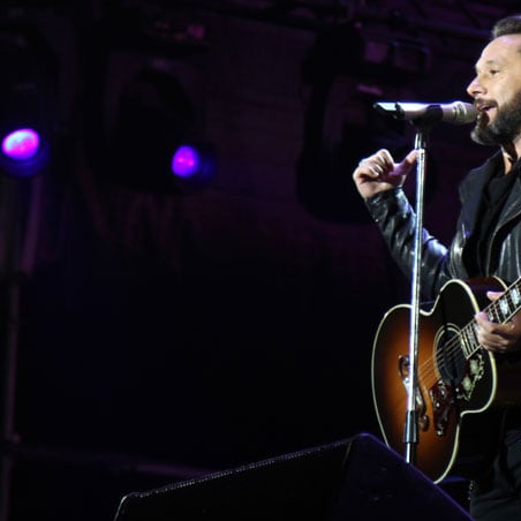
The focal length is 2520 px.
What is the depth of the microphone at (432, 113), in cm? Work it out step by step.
Edges: (375, 110), (478, 110)
Physical size across the view ≈ 28.5 cm
Apparent size = 478 − 375 = 103 px
Distance = focal length × physical size ÷ apparent size = 2520 × 28.5 ÷ 103 = 697.3 cm
